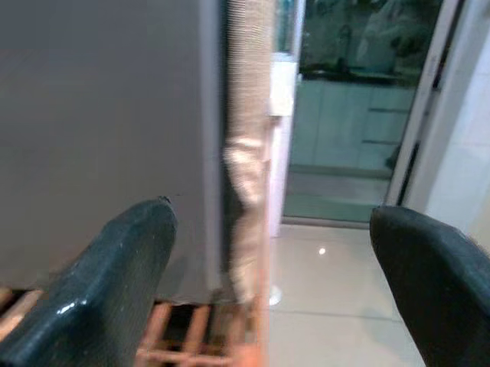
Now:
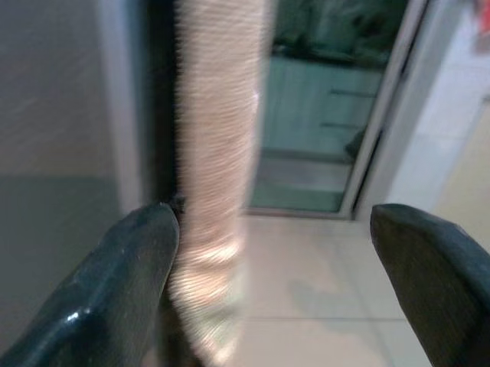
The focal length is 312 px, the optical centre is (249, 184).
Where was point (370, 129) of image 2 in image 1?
[405, 142]
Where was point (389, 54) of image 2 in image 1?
[421, 69]
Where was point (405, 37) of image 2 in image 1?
[435, 52]
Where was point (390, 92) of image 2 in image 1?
[423, 104]
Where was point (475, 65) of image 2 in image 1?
out of view
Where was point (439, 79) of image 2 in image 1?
[471, 89]
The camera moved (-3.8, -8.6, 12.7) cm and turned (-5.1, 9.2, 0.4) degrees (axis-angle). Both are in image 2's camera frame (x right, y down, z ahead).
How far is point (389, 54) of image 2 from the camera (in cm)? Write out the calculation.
In image 1: (421, 69)
Lens distortion: small
With the camera's turn undone = (421, 69) rotated by (5.1, -9.2, -0.4) degrees = (364, 45)
Parallax in x = 364 − 389 = -25 px
Pixels from centre = 364 − 249 = 115 px
Depth = (focal length × move right − pixels from centre × move ahead) ÷ parallax = (312 × (-3.8) − 115 × 12.7) ÷ (-25) = (-1185.6 − 1460.5) ÷ (-25) = -2646.1 ÷ (-25) = 105.8 cm
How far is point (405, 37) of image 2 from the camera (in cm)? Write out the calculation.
In image 1: (435, 52)
Lens distortion: small
With the camera's turn undone = (435, 52) rotated by (5.1, -9.2, -0.4) degrees = (378, 29)
Parallax in x = 378 − 405 = -27 px
Pixels from centre = 378 − 249 = 129 px
Depth = (focal length × move right − pixels from centre × move ahead) ÷ parallax = (312 × (-3.8) − 129 × 12.7) ÷ (-27) = (-1185.6 − 1638.3) ÷ (-27) = -2823.9 ÷ (-27) = 104.6 cm
